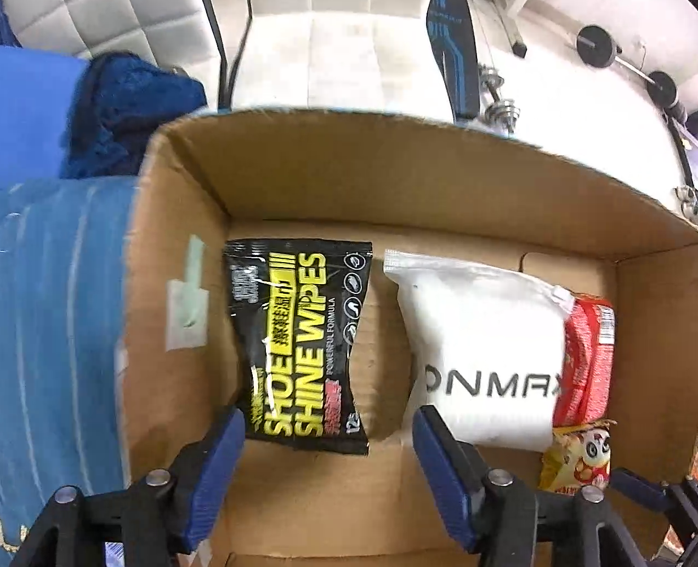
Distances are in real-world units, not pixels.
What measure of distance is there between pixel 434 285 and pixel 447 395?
5.7 cm

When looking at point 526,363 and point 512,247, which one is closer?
point 526,363

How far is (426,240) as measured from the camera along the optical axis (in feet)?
0.69

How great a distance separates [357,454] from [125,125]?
0.61 meters

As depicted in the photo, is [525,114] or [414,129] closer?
[414,129]

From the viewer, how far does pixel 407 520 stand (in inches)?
7.57

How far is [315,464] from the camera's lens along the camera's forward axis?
190 mm

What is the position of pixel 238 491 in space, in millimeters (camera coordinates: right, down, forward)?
(-72, 135, 181)

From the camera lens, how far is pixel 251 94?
1.762 feet

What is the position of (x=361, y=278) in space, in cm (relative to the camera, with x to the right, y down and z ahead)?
(0.7, -0.3, 19.0)

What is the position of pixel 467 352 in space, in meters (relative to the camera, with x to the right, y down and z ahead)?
(0.059, 0.033, 0.156)

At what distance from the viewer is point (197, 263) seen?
5.89 inches

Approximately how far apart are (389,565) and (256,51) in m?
0.81

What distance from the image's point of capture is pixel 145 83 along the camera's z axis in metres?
0.46

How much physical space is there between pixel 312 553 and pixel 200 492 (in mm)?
184

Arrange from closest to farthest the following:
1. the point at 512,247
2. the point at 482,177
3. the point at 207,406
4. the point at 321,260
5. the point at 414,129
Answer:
the point at 414,129 → the point at 482,177 → the point at 207,406 → the point at 321,260 → the point at 512,247

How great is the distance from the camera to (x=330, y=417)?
0.559 feet

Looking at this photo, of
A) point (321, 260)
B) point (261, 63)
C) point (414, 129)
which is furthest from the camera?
point (261, 63)

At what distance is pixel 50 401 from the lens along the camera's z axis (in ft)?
0.55

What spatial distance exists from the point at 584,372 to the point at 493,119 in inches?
44.25

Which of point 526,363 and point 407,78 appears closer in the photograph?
point 526,363

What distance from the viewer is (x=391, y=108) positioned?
559 millimetres

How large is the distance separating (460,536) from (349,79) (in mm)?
678
